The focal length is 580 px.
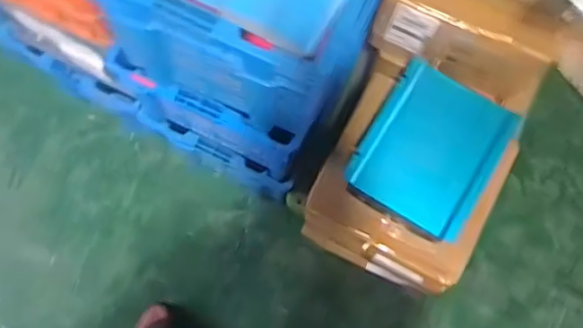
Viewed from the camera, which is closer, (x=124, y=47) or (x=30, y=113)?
(x=124, y=47)

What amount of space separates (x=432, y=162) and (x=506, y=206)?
634 mm

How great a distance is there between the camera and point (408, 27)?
3.440 feet

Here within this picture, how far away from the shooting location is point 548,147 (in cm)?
170.6

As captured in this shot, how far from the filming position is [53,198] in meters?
1.53

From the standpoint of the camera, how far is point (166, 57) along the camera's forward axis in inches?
37.75

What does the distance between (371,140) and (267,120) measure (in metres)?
0.19

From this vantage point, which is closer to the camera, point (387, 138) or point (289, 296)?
point (387, 138)

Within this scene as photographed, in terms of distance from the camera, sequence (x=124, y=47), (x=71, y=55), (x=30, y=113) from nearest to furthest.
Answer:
(x=124, y=47)
(x=71, y=55)
(x=30, y=113)

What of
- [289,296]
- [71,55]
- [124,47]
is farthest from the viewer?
[289,296]

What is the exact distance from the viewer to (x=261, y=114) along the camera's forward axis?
989 mm

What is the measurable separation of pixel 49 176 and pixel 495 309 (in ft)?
4.05

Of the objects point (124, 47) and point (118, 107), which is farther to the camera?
point (118, 107)

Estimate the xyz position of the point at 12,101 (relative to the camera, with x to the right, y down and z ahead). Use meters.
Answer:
(-0.773, -0.172, 1.598)

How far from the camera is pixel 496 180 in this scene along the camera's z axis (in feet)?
3.41

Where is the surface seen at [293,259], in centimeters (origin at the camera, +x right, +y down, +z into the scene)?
(0.6, 24.3, 146.7)

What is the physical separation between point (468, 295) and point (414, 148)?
685mm

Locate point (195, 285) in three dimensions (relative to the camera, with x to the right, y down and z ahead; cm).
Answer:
(-24.3, 30.7, 145.8)

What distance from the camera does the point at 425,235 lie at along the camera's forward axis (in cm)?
101.5

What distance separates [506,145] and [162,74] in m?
0.62

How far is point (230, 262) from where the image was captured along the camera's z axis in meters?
1.47

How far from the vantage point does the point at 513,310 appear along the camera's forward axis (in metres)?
1.51

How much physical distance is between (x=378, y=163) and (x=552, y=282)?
29.56 inches
